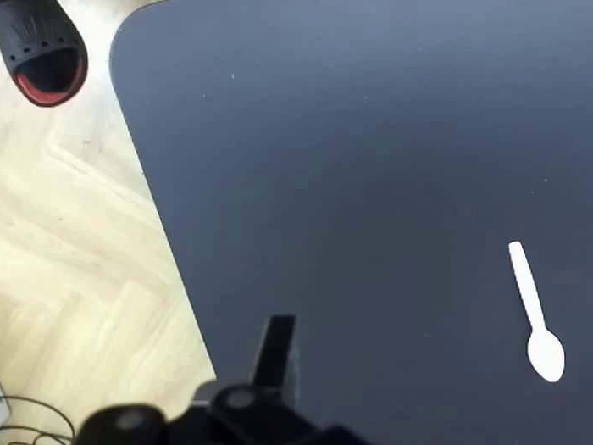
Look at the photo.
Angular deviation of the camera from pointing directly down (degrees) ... 16
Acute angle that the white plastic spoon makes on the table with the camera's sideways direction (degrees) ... 63
